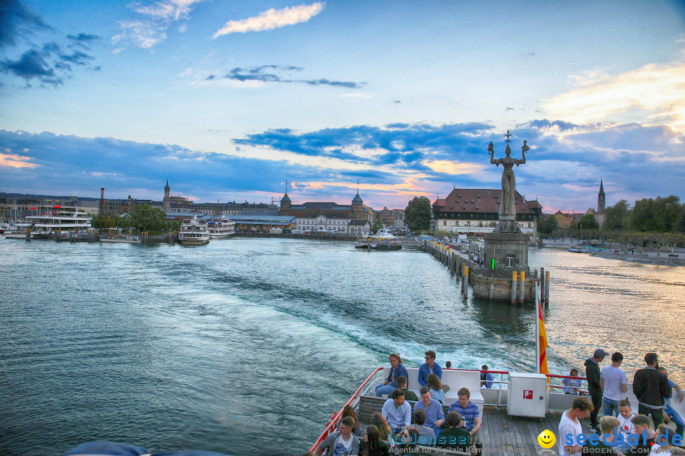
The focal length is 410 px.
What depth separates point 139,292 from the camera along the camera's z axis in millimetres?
30609

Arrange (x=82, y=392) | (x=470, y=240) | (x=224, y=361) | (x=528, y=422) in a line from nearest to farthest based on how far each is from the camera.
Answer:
(x=528, y=422) → (x=82, y=392) → (x=224, y=361) → (x=470, y=240)

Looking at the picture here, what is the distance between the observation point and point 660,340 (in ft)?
68.7

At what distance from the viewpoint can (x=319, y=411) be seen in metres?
12.3

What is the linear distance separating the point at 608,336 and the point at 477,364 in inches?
380

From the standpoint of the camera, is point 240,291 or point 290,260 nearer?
point 240,291

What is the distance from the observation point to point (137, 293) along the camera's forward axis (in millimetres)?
30016

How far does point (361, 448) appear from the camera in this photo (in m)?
5.94

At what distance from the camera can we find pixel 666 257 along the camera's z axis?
67.6 meters

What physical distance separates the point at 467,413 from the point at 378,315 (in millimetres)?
18484

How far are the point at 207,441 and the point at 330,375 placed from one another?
5.42 meters

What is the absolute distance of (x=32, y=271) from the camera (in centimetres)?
3834

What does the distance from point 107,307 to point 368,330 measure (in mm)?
15825

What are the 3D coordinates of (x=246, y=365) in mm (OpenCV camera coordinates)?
(-3705, 5295, 15961)

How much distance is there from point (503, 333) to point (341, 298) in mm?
12175

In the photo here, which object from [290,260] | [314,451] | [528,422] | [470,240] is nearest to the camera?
[314,451]

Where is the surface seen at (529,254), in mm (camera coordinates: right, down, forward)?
(34498, 4962, 76188)

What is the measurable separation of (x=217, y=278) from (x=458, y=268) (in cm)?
2382

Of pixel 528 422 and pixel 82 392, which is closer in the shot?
pixel 528 422

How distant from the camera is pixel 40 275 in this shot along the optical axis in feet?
119

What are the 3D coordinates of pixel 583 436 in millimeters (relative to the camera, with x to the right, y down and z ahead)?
(3244, 2808, 5578)

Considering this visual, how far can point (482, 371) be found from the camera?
31.6 feet

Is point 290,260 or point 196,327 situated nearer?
point 196,327
